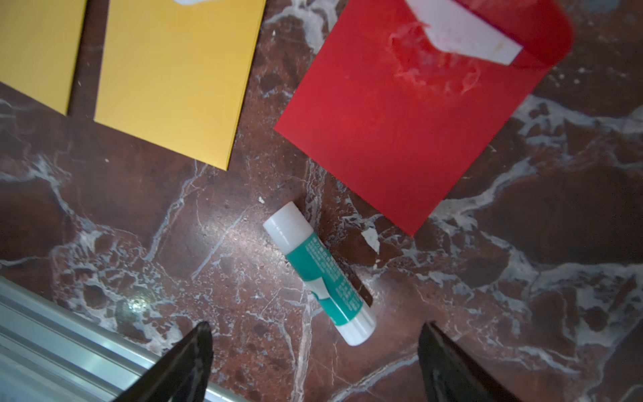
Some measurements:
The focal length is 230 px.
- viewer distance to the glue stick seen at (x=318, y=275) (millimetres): 133
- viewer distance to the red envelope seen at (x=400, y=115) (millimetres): 133
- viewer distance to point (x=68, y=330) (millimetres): 199
